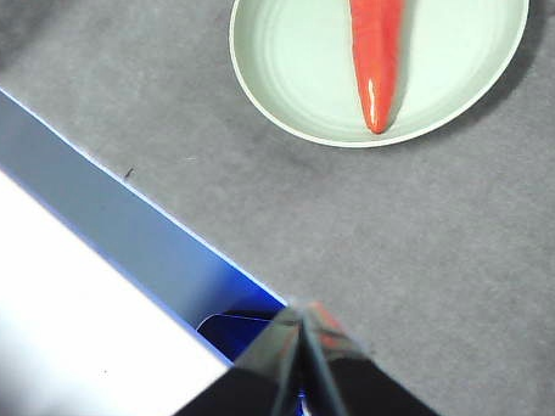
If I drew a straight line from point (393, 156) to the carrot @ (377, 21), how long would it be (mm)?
87
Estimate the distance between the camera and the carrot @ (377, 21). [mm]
350
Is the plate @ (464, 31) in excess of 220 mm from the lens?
Yes
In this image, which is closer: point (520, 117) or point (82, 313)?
point (520, 117)
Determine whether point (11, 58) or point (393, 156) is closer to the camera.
point (393, 156)
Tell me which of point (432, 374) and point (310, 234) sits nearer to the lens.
point (432, 374)
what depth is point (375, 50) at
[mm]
346
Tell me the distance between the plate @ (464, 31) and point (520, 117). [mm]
72
